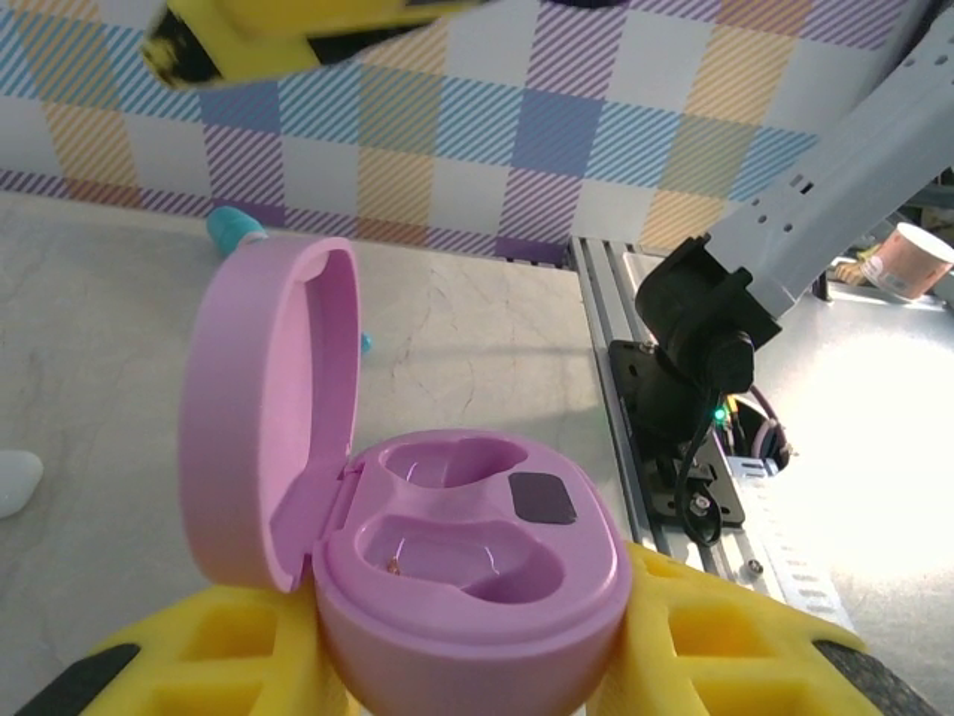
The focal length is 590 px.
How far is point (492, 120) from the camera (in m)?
0.644
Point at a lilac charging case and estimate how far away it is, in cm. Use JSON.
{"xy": [462, 555], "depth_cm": 7.5}
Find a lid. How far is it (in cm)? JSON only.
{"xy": [240, 439], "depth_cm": 6.0}
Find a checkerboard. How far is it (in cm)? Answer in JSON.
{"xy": [522, 126], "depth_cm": 64.8}
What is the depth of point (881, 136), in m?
0.331
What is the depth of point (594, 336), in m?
0.575
